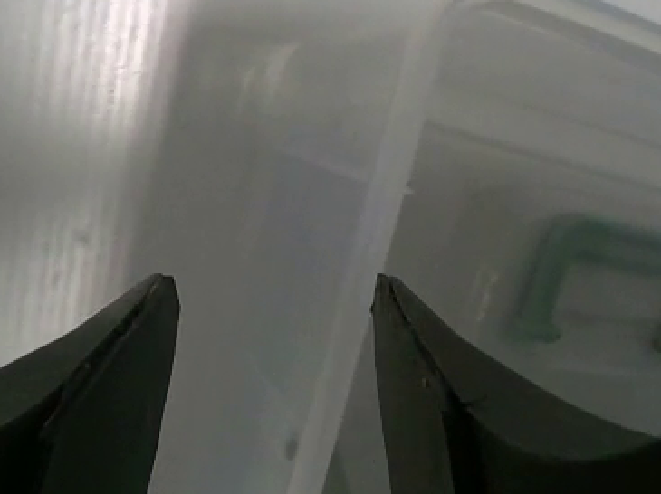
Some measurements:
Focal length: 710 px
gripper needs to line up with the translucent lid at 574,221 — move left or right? right
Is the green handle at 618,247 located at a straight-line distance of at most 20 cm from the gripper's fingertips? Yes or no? no
